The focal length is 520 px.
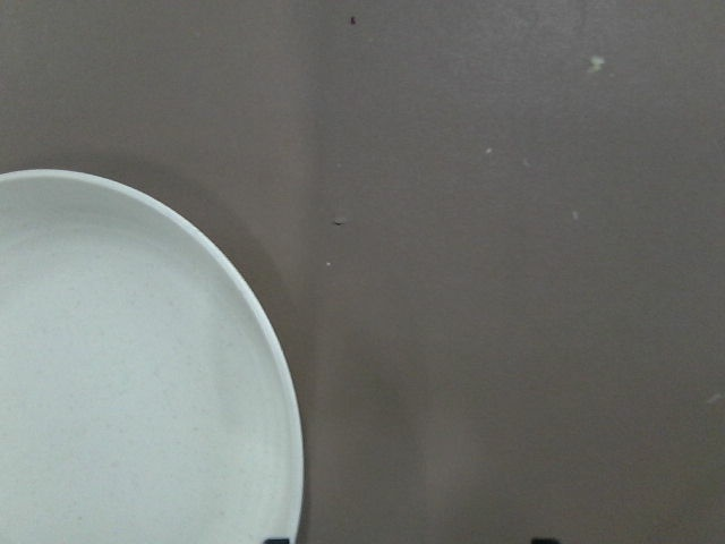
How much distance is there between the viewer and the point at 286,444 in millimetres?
202

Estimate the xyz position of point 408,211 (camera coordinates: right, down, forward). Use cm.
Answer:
(1.8, -2.3, 20.5)

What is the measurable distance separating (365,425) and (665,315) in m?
0.119

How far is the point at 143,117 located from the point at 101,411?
128mm

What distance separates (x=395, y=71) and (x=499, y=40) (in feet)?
0.132

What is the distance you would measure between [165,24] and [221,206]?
8.1 cm

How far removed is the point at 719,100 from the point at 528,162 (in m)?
0.068

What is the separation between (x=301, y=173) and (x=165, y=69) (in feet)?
0.247

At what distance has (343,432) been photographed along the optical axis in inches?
8.28

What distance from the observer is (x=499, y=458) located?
198 mm

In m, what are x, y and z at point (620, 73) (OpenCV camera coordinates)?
(0.093, -0.071, 0.189)

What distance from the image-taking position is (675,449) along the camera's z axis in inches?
7.34

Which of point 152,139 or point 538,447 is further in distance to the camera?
point 152,139

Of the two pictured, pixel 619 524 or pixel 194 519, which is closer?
pixel 619 524

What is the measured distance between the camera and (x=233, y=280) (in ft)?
0.664

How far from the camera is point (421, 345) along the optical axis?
20.5 centimetres

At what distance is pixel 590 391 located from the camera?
0.628ft

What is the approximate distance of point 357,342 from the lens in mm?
210

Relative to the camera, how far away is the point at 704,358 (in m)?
0.185

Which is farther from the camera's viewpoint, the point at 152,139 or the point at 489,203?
the point at 152,139

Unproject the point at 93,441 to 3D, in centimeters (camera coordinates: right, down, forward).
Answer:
(-11.7, 7.4, 22.7)
